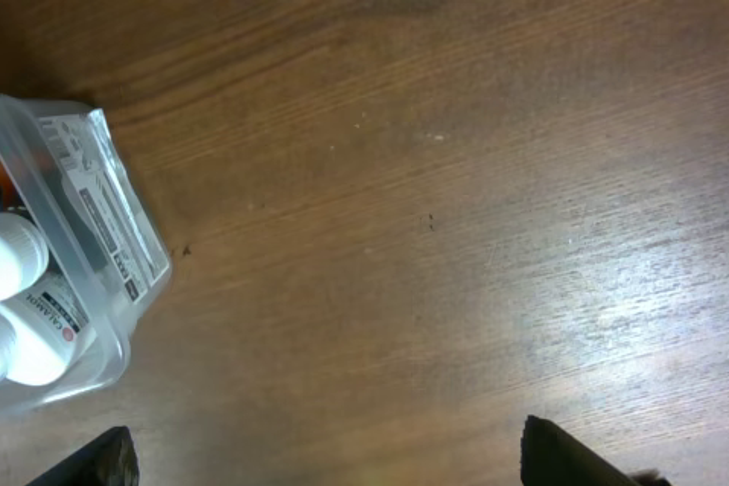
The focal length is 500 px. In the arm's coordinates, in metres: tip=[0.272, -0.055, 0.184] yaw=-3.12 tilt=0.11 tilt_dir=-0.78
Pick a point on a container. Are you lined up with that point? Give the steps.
Container: pixel (114, 229)
Spot straight below the gripper: (338, 216)
Gap right in the image ~ -0.104 m
Gap up in the image ~ 0.004 m
Image right, in the arm's axes = (cos(yaw), sin(yaw)) = (cos(-3.12), sin(-3.12)) = (-1.000, -0.022)
Image up, in the arm's axes = (-sin(yaw), cos(yaw)) = (0.022, -1.000)
Move = gap right * image right + gap up * image up = -0.104 * (-1.000, -0.022) + 0.004 * (0.022, -1.000) = (0.104, -0.002) m
Goal = tip + move = (0.272, -0.055) + (0.104, -0.002) = (0.376, -0.057) m
Length of the move = sqrt(0.104**2 + (-0.002)**2) = 0.104 m
Lined up (within 0.02 m)? 0.104 >= 0.02, so no
